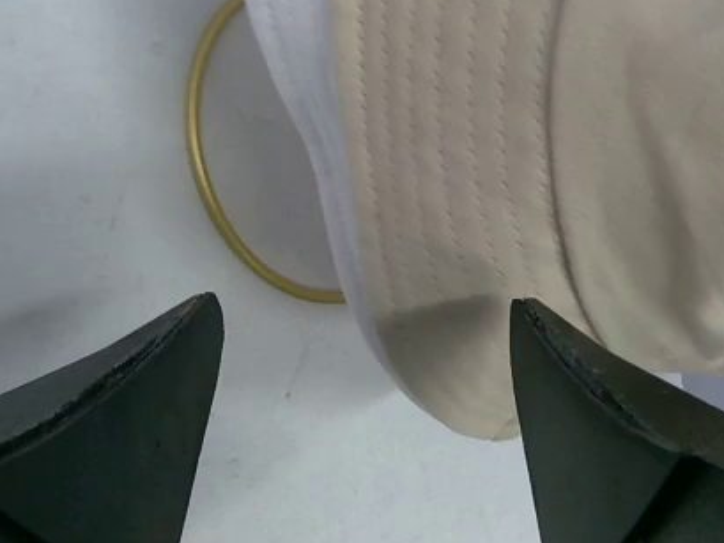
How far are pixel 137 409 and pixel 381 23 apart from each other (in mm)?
83

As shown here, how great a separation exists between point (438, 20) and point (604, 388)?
2.96 inches

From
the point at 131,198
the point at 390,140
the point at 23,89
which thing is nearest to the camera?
the point at 390,140

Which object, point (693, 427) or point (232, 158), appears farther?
point (232, 158)

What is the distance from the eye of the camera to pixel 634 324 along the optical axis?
147 mm

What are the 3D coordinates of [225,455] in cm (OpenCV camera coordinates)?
(-5.0, 6.8, 26.4)

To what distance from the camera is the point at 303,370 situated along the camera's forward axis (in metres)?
0.290

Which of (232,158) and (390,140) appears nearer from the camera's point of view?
(390,140)

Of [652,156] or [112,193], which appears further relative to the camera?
[112,193]

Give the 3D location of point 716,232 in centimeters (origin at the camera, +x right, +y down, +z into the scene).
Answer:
(6.6, -0.7, 12.6)

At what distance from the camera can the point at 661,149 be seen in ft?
0.403

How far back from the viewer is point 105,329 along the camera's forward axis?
231 millimetres

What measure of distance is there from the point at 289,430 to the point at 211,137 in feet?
0.392

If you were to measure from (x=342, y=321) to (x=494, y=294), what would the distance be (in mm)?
157

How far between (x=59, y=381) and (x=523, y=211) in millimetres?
87

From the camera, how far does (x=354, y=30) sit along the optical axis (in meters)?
0.136

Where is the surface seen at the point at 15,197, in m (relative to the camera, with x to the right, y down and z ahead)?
(-0.104, -0.023, 0.212)

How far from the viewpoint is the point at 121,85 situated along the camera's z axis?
0.771 feet

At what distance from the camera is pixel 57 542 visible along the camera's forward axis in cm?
8.1

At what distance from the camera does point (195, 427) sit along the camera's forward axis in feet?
0.436

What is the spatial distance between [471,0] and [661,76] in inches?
1.44

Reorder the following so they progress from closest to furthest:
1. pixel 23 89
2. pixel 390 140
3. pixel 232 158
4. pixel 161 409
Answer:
pixel 161 409
pixel 390 140
pixel 23 89
pixel 232 158

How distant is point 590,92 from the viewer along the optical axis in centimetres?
11.9
